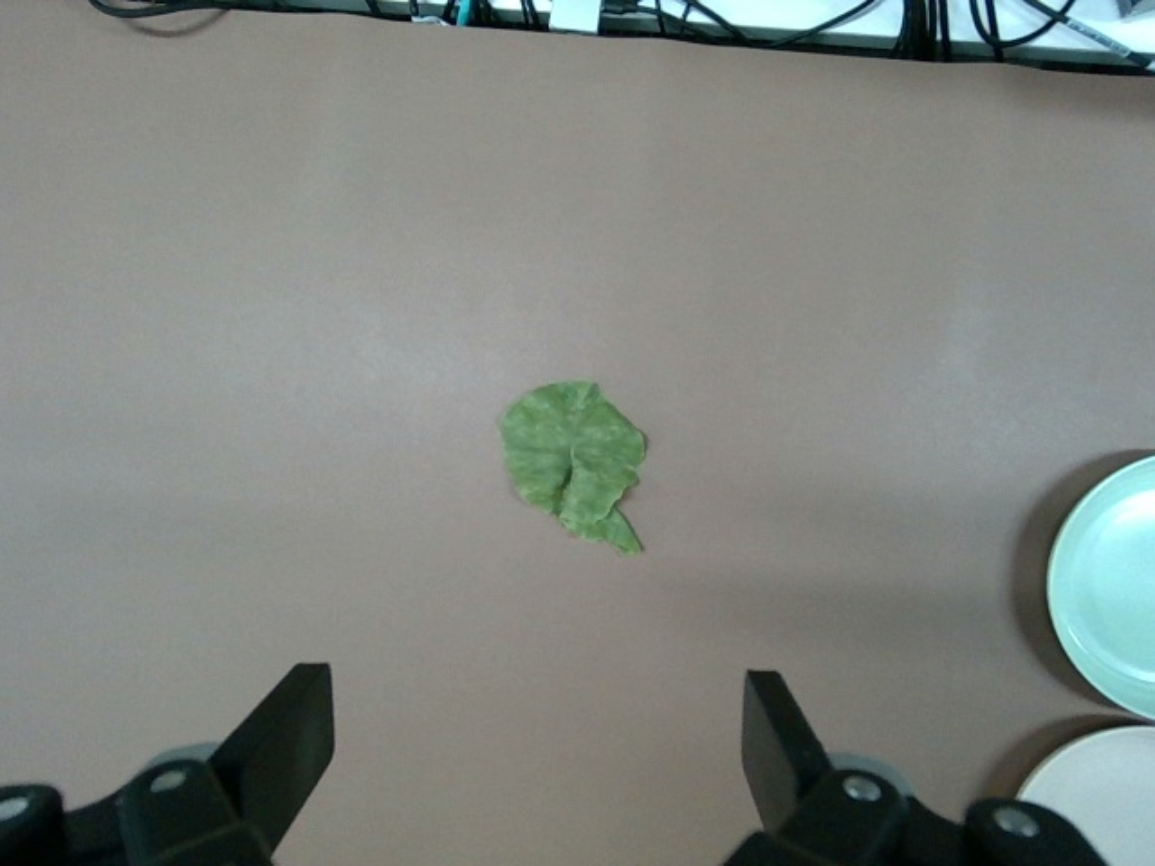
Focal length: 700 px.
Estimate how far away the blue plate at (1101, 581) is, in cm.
50.2
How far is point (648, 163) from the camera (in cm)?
54.6
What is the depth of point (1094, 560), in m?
0.515
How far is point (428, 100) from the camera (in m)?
0.560
